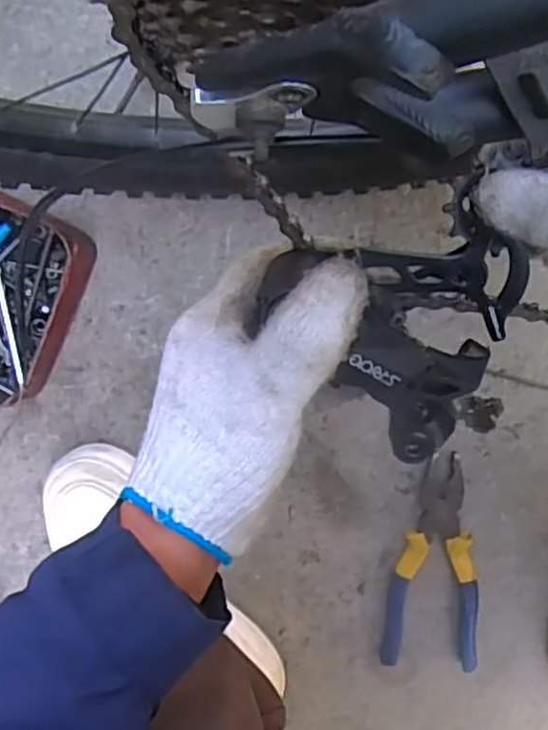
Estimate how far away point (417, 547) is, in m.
0.571
